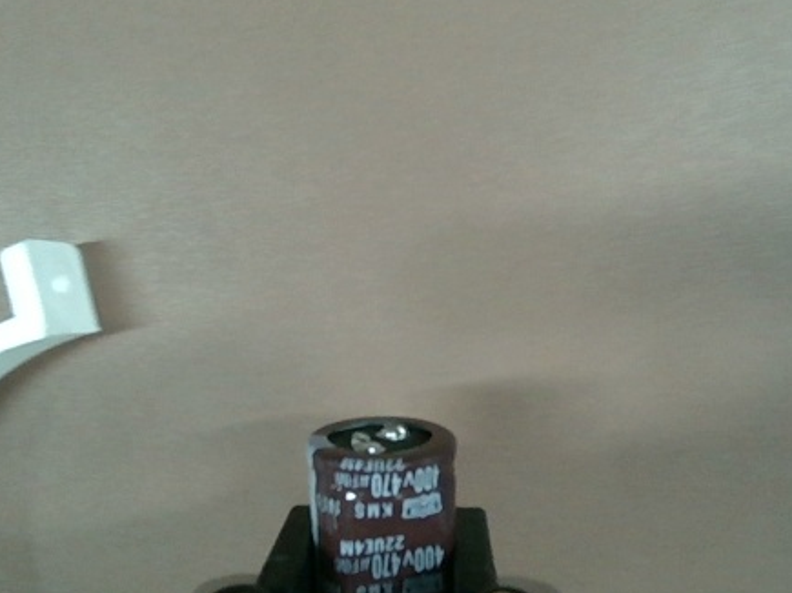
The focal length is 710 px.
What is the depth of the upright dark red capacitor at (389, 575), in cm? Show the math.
True size ≈ 2.4 cm
Edges: (321, 575), (446, 575)
Size in pixels = 446 - 321 = 125 px
Depth = focal length × true size / size in pixels = 710 × 2.4 / 125 = 13.6 cm
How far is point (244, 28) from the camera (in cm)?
19.2
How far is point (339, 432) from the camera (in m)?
0.144
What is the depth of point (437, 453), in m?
0.131
